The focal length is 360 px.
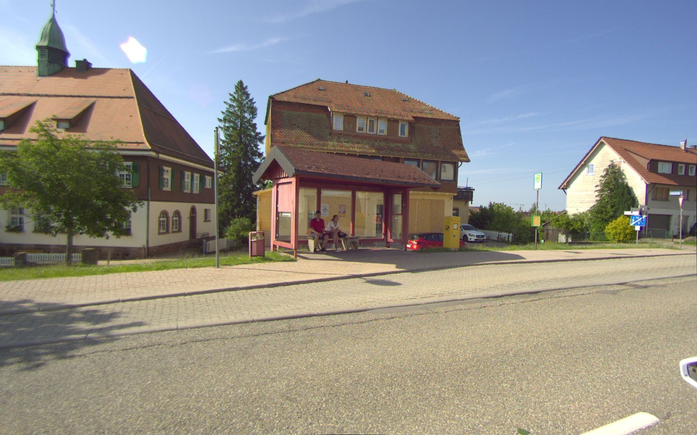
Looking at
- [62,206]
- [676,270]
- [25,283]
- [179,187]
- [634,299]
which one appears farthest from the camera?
[179,187]

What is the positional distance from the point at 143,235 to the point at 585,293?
29.3m

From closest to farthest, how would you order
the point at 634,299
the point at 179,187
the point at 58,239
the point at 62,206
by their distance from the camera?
1. the point at 634,299
2. the point at 62,206
3. the point at 58,239
4. the point at 179,187

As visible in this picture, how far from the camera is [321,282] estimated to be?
7.92m

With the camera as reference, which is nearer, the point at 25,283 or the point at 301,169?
the point at 25,283

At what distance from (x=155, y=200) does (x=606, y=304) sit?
30934 mm

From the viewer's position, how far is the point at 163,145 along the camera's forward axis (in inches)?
1184

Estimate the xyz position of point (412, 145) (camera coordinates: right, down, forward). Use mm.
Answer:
(4843, -5661, 28184)

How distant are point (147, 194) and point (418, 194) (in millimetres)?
21326

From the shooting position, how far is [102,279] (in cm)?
701

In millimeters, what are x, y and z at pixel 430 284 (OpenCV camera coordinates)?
(1761, 1361, 7934)

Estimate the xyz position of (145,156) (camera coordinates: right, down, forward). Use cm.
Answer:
(-1592, -477, 2772)

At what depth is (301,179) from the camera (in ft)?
41.5

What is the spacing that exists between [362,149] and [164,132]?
19.3 metres

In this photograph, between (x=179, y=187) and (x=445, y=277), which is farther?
(x=179, y=187)

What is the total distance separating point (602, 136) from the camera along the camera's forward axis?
41.0 meters

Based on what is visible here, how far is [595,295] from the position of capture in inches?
283

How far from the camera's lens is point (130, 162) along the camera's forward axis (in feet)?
90.6

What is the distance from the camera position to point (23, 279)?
666 centimetres

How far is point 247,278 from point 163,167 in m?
27.2

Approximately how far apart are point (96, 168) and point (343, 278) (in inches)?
816

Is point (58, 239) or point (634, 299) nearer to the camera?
point (634, 299)

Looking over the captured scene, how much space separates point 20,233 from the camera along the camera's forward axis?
28.0 metres
